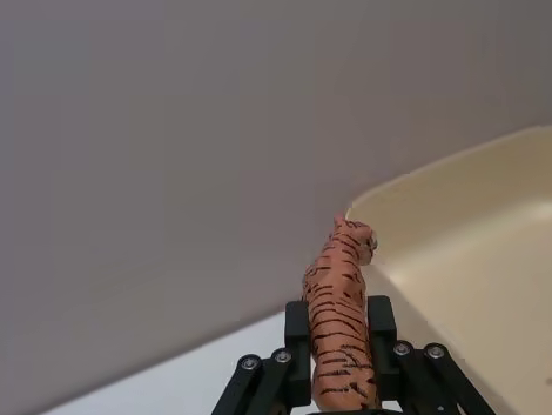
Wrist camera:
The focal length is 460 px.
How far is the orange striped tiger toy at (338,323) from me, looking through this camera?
Depth: 0.161 meters.

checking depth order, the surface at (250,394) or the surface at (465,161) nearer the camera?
Closer: the surface at (250,394)

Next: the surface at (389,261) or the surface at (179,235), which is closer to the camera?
The surface at (179,235) is closer.

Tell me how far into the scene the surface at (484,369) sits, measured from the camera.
About 0.281 meters.

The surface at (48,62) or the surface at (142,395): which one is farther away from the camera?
The surface at (142,395) is the farther one.

